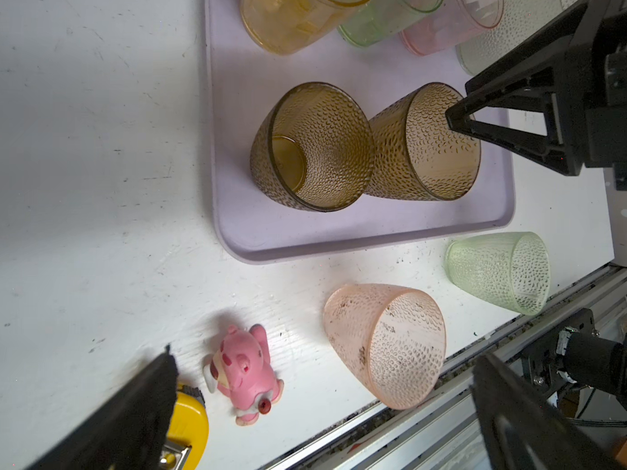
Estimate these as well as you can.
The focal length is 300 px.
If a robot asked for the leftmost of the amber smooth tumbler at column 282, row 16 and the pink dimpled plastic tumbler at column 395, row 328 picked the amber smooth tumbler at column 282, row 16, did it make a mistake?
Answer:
no
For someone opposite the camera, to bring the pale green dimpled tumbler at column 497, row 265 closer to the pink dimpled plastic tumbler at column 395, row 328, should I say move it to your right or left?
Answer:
right
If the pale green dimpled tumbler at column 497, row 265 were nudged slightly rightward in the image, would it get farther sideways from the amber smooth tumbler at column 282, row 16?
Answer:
yes
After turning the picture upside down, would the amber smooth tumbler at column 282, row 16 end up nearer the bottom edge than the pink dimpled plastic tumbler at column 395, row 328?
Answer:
yes
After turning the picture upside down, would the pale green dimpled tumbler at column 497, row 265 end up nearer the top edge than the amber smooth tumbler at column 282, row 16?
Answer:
yes
